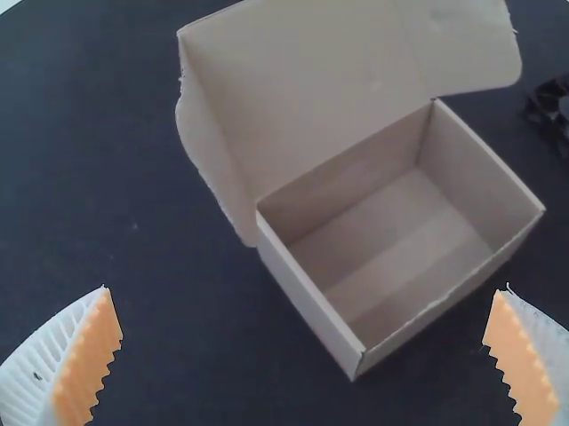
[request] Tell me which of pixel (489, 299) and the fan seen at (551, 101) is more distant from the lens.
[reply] the fan seen at (551, 101)
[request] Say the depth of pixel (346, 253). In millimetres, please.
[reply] 405mm
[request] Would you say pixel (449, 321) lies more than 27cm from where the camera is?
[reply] yep
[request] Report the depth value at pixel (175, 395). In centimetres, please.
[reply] 35.0cm
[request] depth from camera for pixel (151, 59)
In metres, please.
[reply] 0.535m
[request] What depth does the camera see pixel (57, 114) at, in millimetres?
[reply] 499mm
